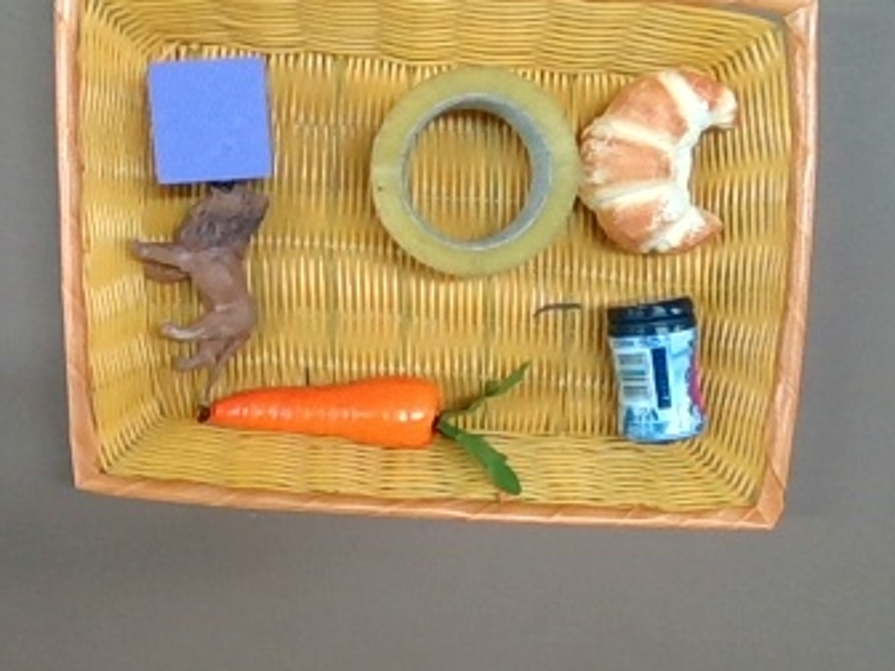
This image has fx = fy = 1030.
1. Real-world size check: is the brown basket at (x=347, y=33) or the tape larger?
[A] the brown basket [B] the tape
A
2. The brown toy animal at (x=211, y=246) stays where it is. Does the carrot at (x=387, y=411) need to be moved left or right to reach it?
[A] left [B] right
A
3. Compared to the croissant, is the carrot more to the left or to the right in this photo?
[A] right [B] left
B
4. Seen from the wrist camera, is moving the brown basket at (x=347, y=33) toward the tape a move to the right or to the left?
[A] left [B] right
B
5. Toward the brown toy animal in the image: is the brown basket at (x=347, y=33) moved up or down?
[A] up [B] down
B
6. Select up or down. In the frame, which way is the carrot from the brown toy animal?
[A] down [B] up
A
7. Which way does the croissant have to go in the picture to reach the brown basket at (x=347, y=33)? Up or down?
[A] up [B] down
A
8. I need the image direction: is the carrot up or down from the tape in this shot?
[A] down [B] up
A
